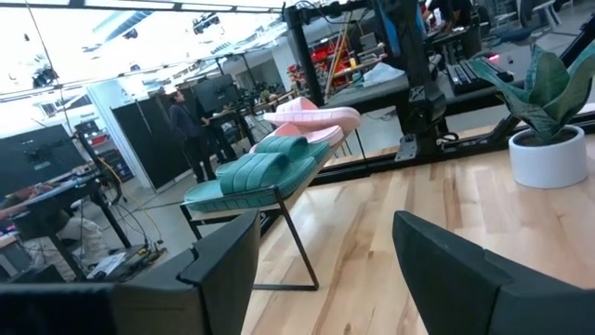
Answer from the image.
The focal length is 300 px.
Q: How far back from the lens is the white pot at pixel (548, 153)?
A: 46.5cm
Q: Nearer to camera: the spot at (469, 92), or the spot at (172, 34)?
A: the spot at (469, 92)
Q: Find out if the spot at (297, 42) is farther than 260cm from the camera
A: no
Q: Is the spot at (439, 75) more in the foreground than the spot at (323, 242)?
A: no
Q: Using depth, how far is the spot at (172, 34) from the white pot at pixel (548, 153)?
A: 517.4cm
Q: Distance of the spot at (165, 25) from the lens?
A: 453.2cm
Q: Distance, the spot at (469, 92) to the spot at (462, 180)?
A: 45.1cm
